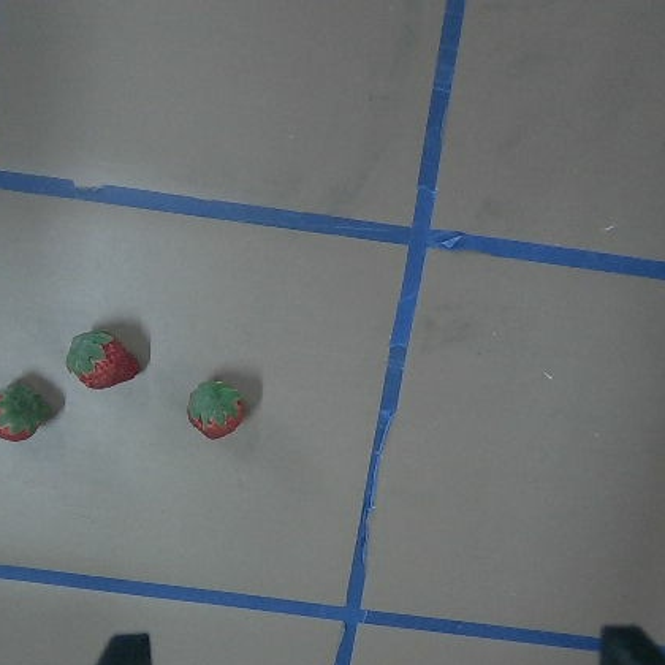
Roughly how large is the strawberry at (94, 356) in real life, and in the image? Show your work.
Real size ≈ 3.3 cm
Endpoints: (75, 337), (120, 382)
Size in pixels = sqrt((120 - 75)^2 + (382 - 337)^2) = 64 px
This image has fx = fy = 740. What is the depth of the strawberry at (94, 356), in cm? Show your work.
Depth = focal length * real size / size in pixels = 740 * 3.3 / 64 = 38.2 cm
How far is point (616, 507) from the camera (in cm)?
44.3
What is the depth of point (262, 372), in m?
0.422
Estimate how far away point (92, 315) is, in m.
0.414
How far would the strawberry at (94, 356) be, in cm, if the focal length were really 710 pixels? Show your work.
Depth = focal length * real size / size in pixels = 710 * 3.3 / 64 = 36.6 cm
